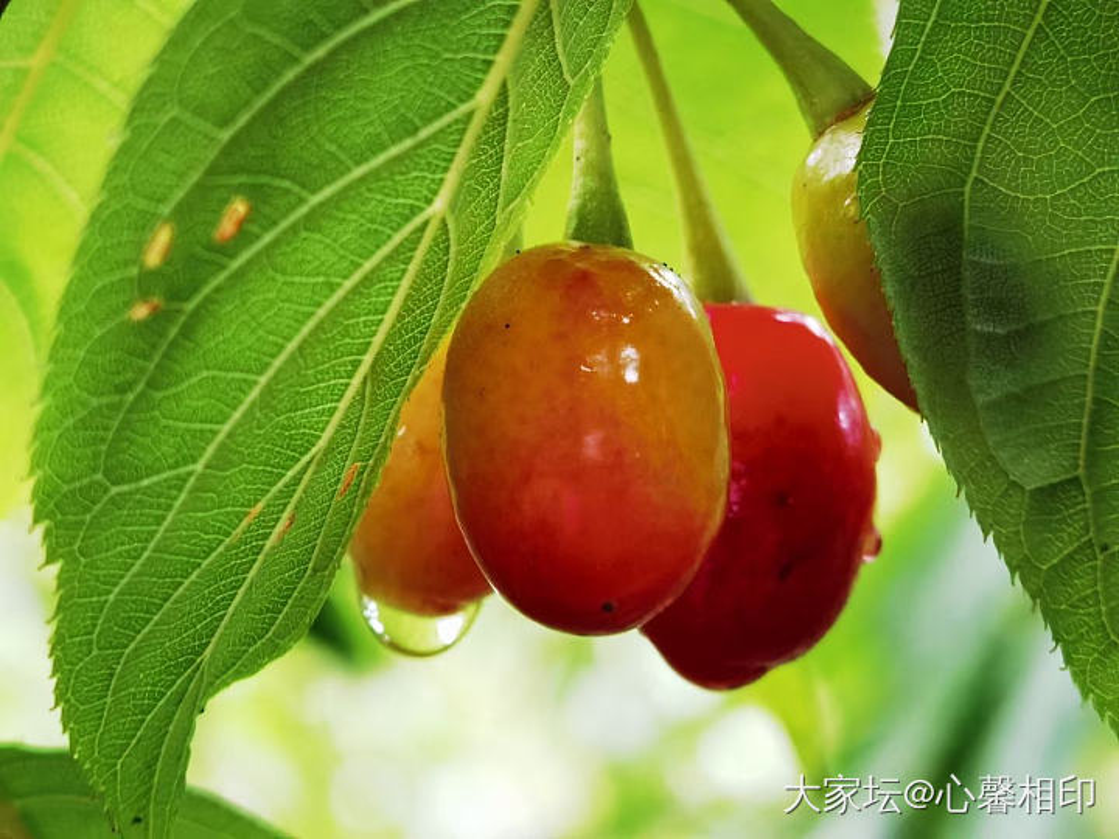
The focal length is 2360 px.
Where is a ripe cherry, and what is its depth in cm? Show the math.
Position in the image: (586, 434)
Edges: (574, 244), (599, 633)
Apparent size = √((599 - 574)² + (633 - 244)²) = 390 px
Real size ≈ 1.4 cm
Depth = focal length × real size / apparent size = 2360 × 1.4 / 390 = 8.5 cm
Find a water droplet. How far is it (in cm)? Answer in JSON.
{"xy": [417, 628], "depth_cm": 10.0}
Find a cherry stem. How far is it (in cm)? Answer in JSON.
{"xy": [596, 181], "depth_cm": 9.2}
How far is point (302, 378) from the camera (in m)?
0.082
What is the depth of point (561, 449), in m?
0.083
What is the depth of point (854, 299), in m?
0.088
